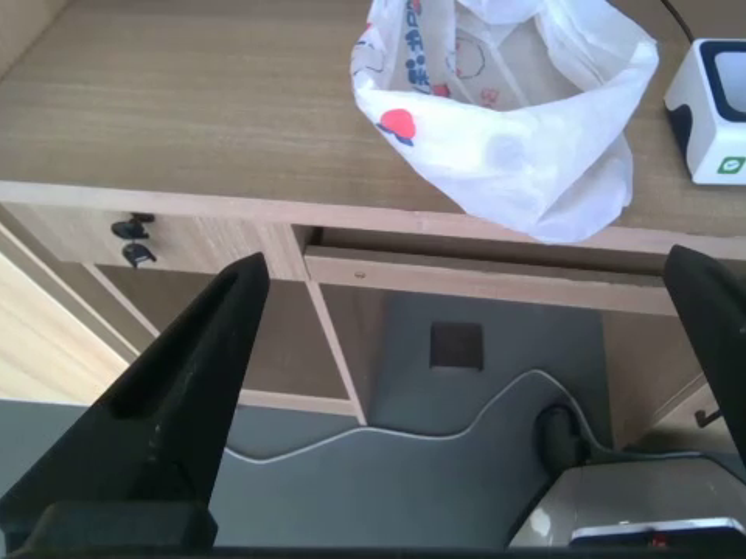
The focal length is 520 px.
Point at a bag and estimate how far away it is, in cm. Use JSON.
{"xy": [501, 83], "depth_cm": 51.9}
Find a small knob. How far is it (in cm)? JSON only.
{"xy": [139, 255], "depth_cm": 51.2}
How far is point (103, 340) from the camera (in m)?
0.732
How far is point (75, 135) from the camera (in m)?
0.482
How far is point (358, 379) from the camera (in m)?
0.909
